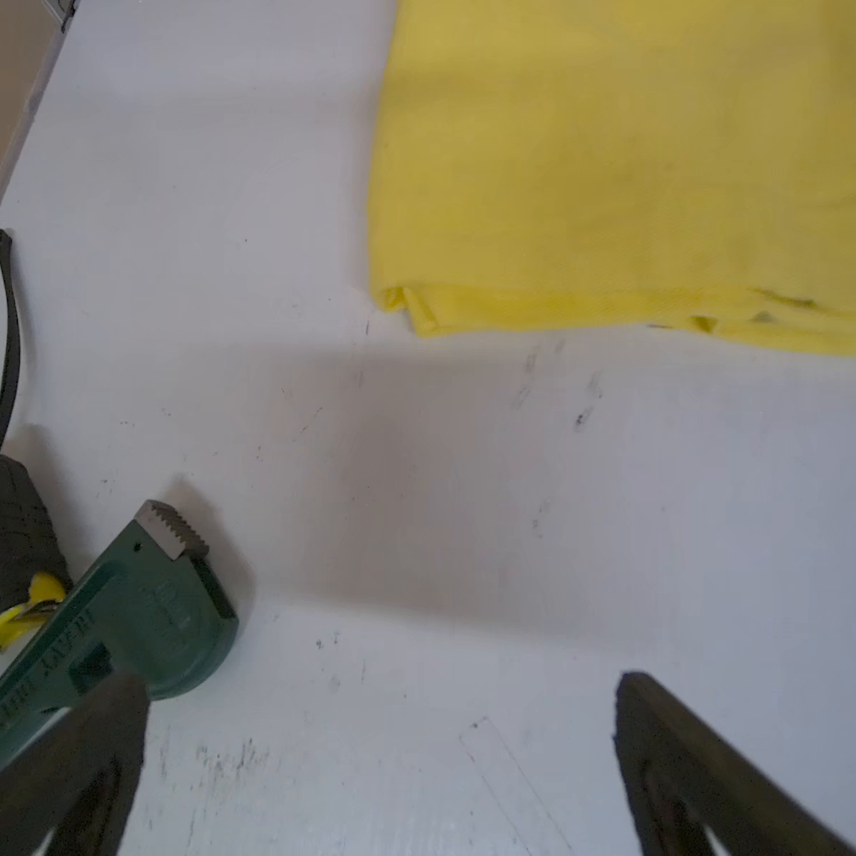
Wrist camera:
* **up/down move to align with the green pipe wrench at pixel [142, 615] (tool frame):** 46 millimeters down
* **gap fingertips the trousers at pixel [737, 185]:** 201 millimeters
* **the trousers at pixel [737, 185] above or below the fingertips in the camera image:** above
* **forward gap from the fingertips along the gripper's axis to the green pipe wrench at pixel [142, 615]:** 61 millimeters
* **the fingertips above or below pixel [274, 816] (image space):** above
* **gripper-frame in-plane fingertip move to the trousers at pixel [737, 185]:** 129 millimeters right / 83 millimeters up
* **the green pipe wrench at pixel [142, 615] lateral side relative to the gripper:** left
